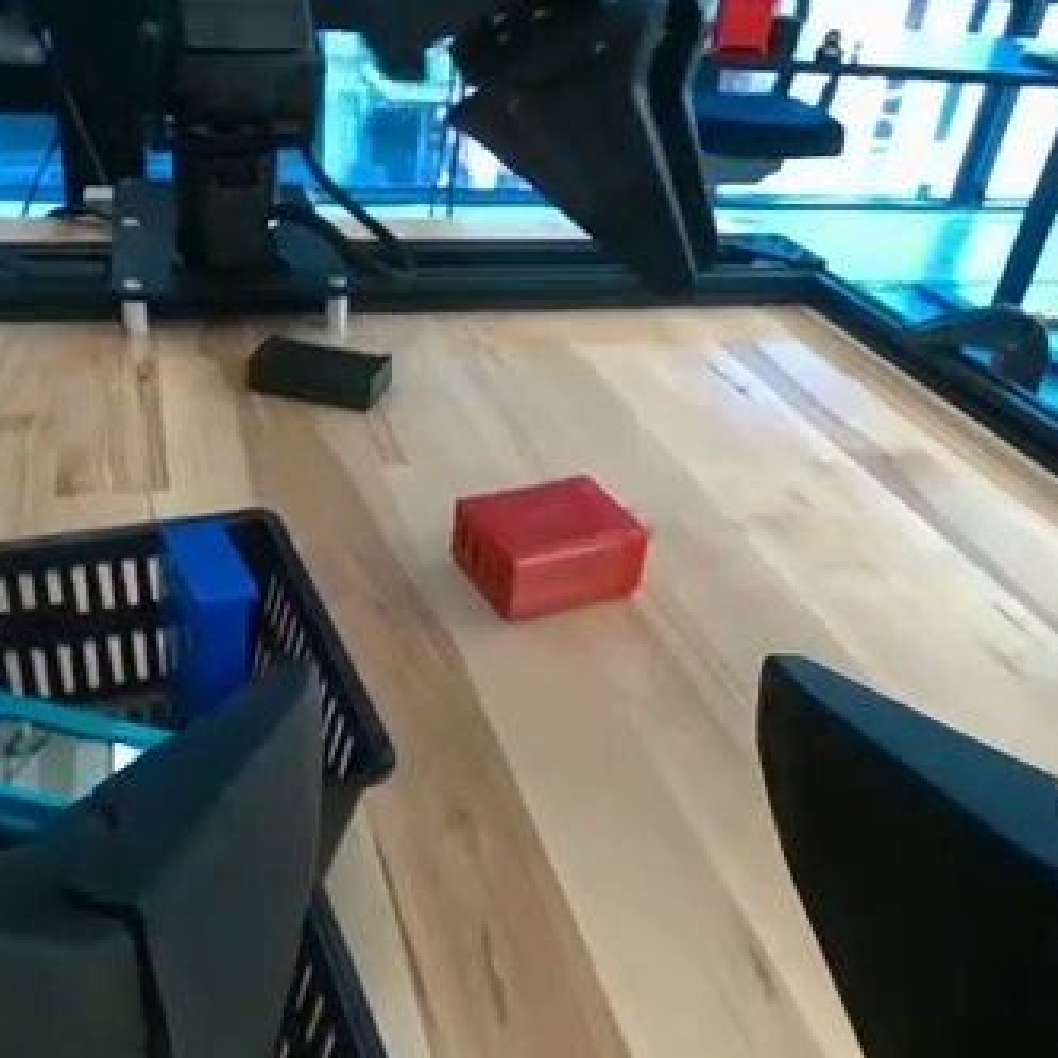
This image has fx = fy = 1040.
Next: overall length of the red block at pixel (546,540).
6.6 centimeters
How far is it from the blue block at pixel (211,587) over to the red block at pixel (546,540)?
13.7 centimeters
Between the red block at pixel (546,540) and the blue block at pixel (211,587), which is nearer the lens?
the blue block
